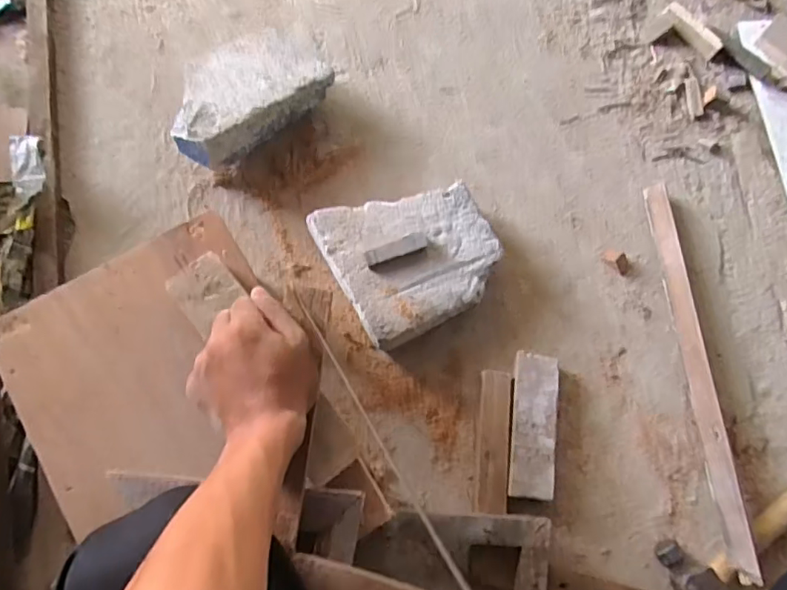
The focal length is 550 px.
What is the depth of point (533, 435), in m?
0.669
